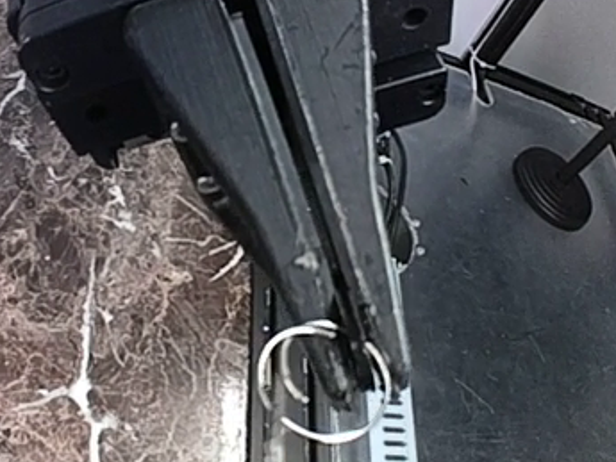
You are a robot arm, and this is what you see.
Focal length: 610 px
(1) Quick one: depth of pixel (520, 263) (cm)?
Solution: Depth: 59.1 cm.
(2) what is distance of pixel (566, 13) to the camera
I need it in cm.
Solution: Roughly 85.2 cm from the viewpoint.
(3) Less than 30 cm from the camera: is that where pixel (77, 100) is?
Solution: Yes.
